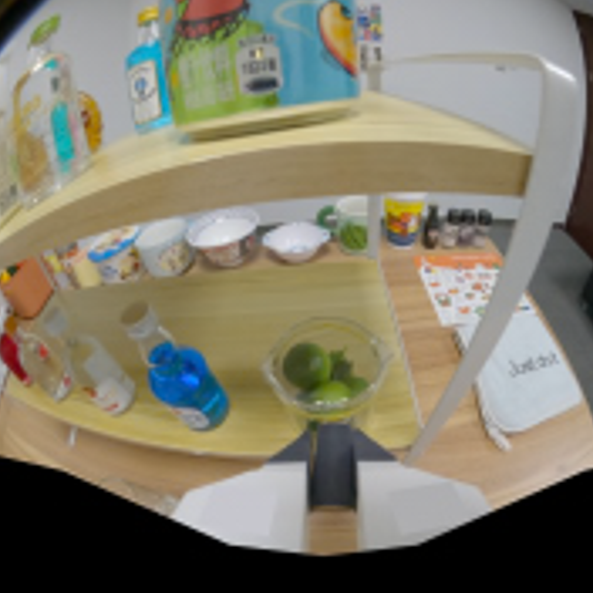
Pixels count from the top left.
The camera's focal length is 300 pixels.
**Question:** Estimate the camera's range to the point at [510, 301]. Give it in cm.
**Answer:** 6.6 cm

**Question:** Who's closer to the camera, the point at [217, 291] or the point at [436, 321]?
**Answer:** The point at [217, 291]

**Question:** Could you estimate how far the point at [267, 419] is from the camera? Give it in cm.
**Answer:** 18.4 cm

**Question:** Tell me how far into the scene the point at [139, 139] sits, measured from the camera. Give it in cm.
**Answer:** 11.9 cm

**Question:** How far is the point at [217, 291] away from the point at [139, 139]? Give it in cm.
**Answer:** 18.8 cm

